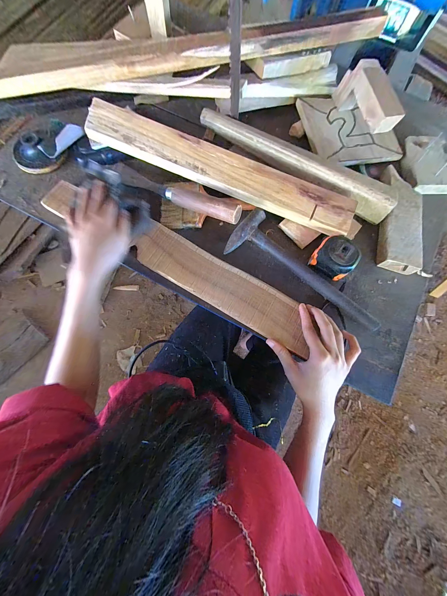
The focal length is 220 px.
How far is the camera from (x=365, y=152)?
411 mm

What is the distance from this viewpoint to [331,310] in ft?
1.162

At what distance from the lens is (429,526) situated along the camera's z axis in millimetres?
956

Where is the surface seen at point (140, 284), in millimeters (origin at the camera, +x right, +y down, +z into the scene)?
(-415, -67, 1094)

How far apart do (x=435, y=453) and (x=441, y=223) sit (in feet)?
3.675

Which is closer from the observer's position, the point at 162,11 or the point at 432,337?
the point at 162,11

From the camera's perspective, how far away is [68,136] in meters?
0.374

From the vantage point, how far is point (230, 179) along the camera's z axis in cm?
35.6

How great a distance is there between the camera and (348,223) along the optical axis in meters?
0.347

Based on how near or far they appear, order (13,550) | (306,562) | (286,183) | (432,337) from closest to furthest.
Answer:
(13,550) < (306,562) < (286,183) < (432,337)

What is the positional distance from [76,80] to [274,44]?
0.361 metres

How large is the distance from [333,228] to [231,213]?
164 mm

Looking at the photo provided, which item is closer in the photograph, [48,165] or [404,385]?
[48,165]

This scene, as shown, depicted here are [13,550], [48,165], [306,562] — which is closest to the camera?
[13,550]

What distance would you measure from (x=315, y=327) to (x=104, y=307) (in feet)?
3.364

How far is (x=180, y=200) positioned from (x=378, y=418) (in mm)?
1281

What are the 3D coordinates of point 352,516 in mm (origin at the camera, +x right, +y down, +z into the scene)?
(544, 923, 928)

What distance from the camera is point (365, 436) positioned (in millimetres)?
1015

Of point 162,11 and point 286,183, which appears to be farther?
point 162,11

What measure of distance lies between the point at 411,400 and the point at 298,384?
117.4 centimetres

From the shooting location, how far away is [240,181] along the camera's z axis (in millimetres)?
354

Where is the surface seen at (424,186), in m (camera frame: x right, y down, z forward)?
(0.370, -0.204, 0.403)

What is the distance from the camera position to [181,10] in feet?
3.662
